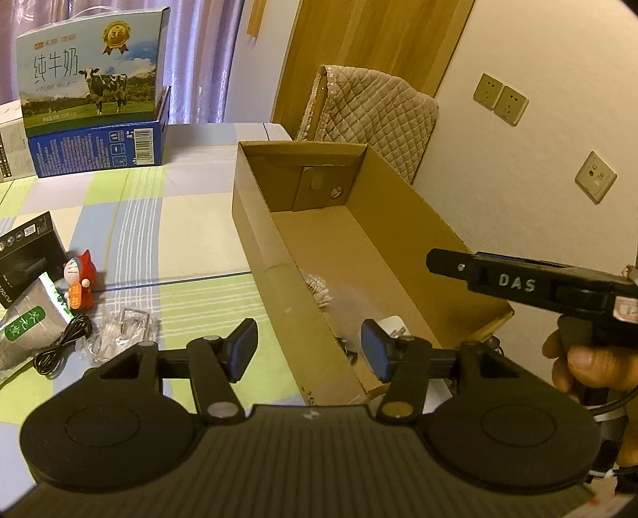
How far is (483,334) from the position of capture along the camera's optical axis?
0.244m

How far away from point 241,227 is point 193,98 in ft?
4.067

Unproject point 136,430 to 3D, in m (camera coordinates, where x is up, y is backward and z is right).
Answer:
(-0.037, -0.046, -0.037)

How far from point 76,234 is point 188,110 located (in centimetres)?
121.7

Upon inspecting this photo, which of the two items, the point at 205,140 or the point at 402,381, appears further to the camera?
the point at 205,140

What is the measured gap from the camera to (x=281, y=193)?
458 mm

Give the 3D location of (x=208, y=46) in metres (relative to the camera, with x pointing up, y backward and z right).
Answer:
(0.967, -1.085, -0.478)

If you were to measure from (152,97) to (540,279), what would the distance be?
54.9 centimetres

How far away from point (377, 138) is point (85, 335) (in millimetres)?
815

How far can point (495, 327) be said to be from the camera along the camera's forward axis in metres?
0.250

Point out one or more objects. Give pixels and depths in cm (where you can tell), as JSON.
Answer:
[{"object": "open cardboard box", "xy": [402, 236], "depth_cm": 42.4}, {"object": "black cable", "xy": [59, 346]}, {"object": "black carton", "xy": [28, 251]}, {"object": "red figurine", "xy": [80, 282], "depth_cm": 27.1}, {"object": "clear packet", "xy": [123, 330]}, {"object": "clear plastic cup", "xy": [353, 298]}]

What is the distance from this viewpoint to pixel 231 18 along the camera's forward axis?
1.016 metres

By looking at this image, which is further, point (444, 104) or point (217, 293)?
point (444, 104)

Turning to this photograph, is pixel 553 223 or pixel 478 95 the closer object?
pixel 553 223

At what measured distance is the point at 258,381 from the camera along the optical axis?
295 millimetres

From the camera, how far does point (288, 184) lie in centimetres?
45.0

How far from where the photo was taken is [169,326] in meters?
0.309

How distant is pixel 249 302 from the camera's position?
1.187 ft
